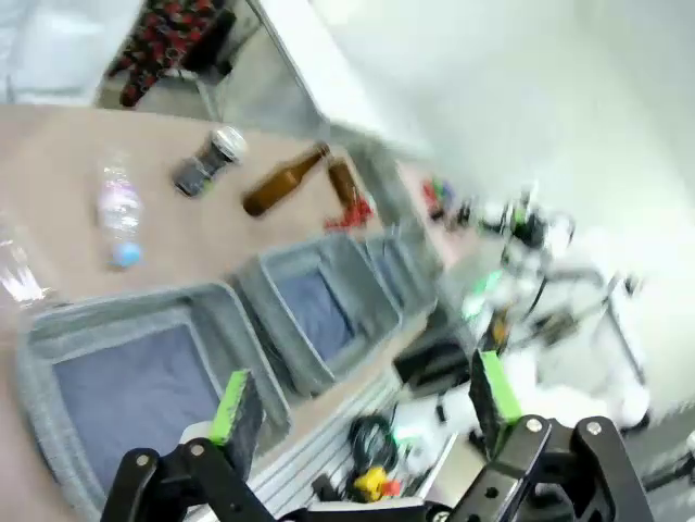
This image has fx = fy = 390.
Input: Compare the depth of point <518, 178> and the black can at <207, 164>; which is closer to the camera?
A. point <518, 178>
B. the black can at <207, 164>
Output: B
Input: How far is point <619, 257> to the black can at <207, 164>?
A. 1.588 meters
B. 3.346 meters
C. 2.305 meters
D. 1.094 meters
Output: B
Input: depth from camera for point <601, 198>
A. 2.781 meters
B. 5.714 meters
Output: A
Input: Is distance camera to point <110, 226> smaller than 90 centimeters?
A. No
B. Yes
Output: B
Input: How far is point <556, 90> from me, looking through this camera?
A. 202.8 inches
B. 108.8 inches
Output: B
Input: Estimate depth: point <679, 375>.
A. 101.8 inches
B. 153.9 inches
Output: A
